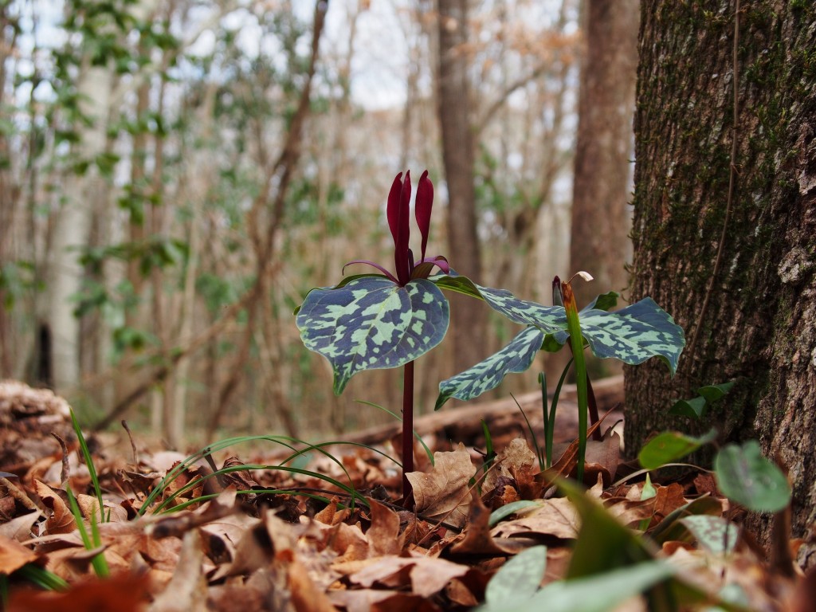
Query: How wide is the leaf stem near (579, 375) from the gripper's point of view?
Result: 0.7 cm
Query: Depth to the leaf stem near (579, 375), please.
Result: 63.4 cm
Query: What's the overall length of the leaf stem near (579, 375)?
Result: 14.9 cm
